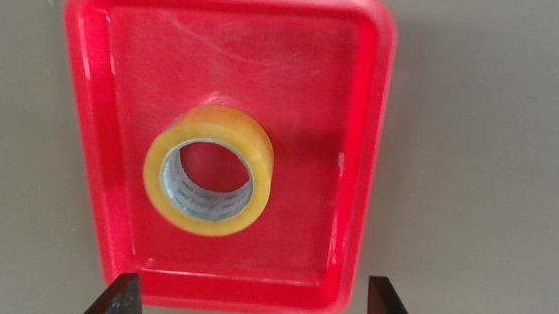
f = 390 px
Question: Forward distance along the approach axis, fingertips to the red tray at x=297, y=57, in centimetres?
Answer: The red tray is 19.3 centimetres ahead.

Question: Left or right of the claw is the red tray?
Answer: Right, as far as I can tell.

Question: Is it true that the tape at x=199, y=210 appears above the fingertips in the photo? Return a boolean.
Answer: True.

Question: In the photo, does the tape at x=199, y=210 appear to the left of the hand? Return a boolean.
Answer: True

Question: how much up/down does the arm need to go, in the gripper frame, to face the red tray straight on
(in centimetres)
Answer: A correction of 11.5 centimetres up.

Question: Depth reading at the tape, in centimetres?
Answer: 36.7 centimetres from the camera.

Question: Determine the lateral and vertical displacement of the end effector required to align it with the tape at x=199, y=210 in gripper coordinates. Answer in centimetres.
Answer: Move 6.7 centimetres left and 2.6 centimetres down.

